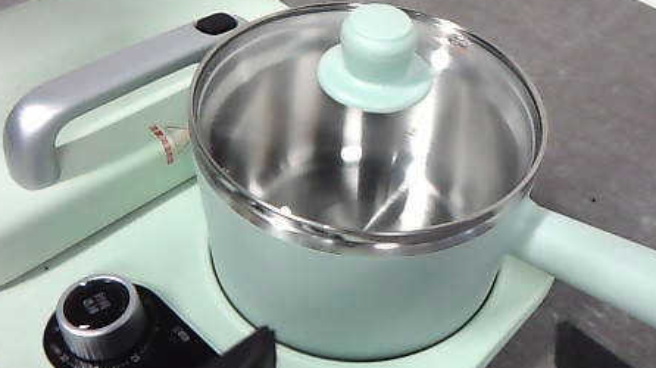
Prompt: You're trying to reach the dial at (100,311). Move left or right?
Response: left

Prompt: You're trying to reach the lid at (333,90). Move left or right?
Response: left

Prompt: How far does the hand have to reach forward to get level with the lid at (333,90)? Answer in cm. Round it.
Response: 17 cm

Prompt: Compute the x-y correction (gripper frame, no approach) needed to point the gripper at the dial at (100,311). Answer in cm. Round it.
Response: 14 cm to the left / 8 cm down

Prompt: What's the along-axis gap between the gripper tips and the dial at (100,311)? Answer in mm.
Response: 143 mm

